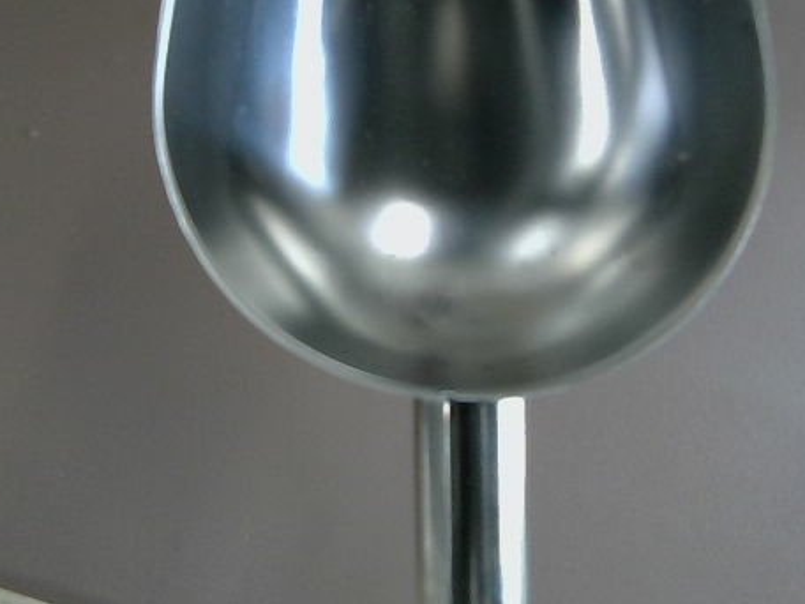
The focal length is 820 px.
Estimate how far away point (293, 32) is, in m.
0.137
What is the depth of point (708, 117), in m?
0.143
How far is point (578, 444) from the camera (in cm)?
43.0
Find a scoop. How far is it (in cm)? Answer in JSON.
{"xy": [463, 73], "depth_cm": 13.5}
